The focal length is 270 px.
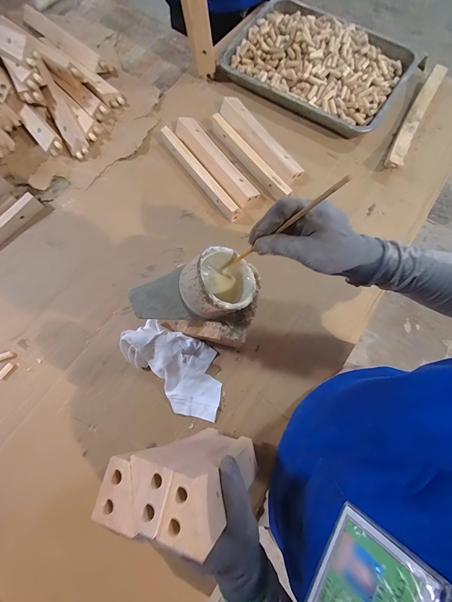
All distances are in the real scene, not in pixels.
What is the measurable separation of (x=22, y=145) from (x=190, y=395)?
25.96 inches

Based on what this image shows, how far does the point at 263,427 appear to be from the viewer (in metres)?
0.449

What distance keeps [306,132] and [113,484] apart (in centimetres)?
71.5

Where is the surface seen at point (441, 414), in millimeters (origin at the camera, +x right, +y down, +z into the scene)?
(176, 93, 218)

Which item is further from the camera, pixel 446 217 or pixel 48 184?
pixel 446 217

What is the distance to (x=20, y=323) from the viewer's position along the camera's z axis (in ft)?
1.603

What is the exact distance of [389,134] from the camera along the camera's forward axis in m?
0.604

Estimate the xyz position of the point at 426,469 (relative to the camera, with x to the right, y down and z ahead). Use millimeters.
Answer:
(149, 125, 199)

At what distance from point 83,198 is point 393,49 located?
0.796 m

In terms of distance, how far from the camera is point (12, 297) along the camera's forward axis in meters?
0.497

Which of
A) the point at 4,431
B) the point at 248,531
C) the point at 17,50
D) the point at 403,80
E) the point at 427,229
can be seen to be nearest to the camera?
the point at 248,531

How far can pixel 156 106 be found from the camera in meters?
0.623

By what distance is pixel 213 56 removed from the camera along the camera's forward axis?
1.986ft

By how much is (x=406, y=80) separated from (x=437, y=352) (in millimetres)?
1085

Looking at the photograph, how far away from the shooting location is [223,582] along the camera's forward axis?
239mm

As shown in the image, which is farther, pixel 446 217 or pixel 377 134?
pixel 446 217

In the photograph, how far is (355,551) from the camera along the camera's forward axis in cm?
18.9

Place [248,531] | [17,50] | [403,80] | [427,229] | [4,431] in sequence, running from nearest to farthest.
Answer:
[248,531] < [4,431] < [17,50] < [403,80] < [427,229]

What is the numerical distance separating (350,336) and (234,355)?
0.709ft

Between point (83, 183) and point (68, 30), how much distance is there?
17.62 inches

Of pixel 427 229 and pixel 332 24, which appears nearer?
pixel 332 24

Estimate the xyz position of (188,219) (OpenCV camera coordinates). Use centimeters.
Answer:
(-7.9, -17.0, 55.7)

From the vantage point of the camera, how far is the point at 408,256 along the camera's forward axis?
27.9 cm
